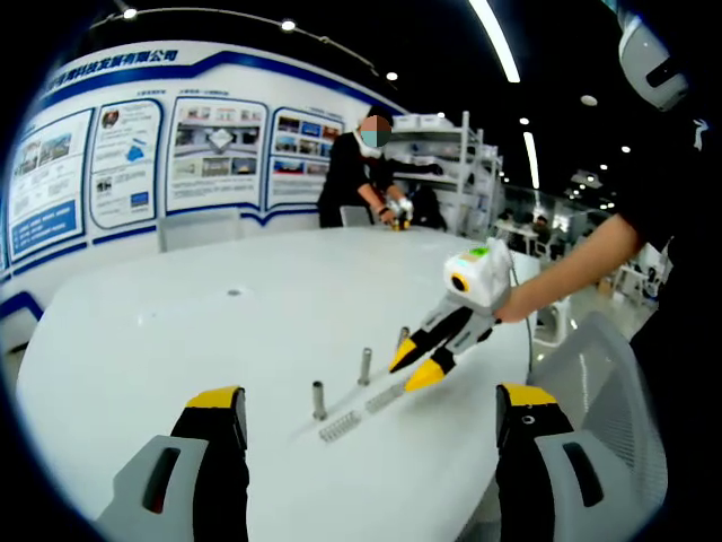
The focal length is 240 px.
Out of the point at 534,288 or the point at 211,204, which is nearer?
the point at 534,288

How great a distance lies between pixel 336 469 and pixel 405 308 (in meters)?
0.396

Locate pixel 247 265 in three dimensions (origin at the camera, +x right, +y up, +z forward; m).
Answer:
(-0.379, 0.035, 0.693)

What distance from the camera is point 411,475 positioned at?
178 mm

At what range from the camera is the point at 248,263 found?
0.718 meters

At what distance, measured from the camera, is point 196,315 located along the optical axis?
395mm

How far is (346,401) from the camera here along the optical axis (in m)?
0.276

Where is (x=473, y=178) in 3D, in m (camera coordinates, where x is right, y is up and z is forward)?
(1.342, 1.237, 2.635)

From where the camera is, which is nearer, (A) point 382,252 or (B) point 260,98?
(A) point 382,252

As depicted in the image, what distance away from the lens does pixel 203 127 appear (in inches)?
54.98

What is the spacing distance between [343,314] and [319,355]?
13.9cm

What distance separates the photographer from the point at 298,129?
6.899ft

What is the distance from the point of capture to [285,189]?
227.3 centimetres

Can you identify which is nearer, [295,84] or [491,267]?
[491,267]

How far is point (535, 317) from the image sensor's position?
537mm

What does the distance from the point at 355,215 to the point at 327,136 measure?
1486 millimetres

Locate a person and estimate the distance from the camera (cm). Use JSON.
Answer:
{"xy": [362, 169], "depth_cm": 146.8}

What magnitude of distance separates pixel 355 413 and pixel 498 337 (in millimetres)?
350
